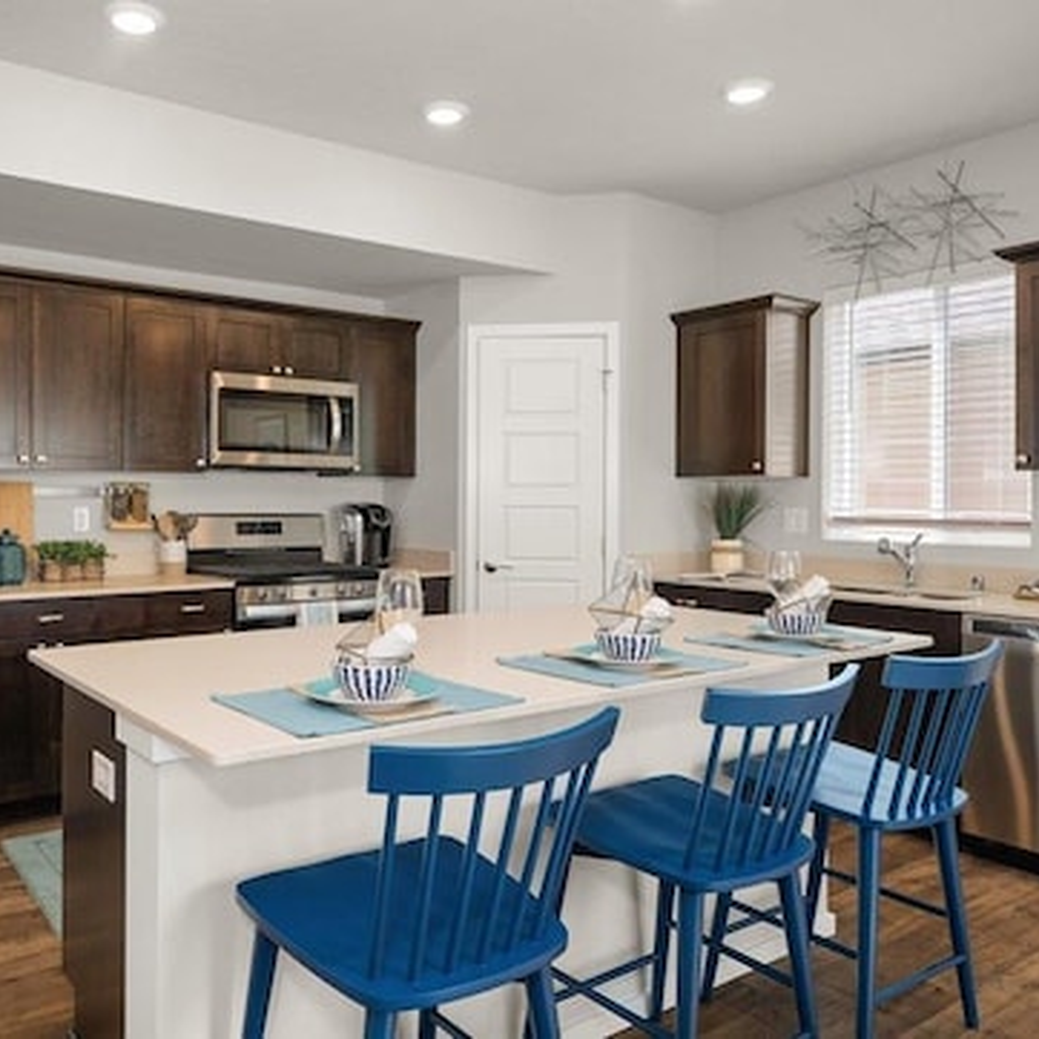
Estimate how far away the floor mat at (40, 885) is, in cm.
339.8
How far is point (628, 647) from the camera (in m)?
2.199
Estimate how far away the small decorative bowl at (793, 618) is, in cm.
259.8
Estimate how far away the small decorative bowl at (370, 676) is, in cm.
175.7
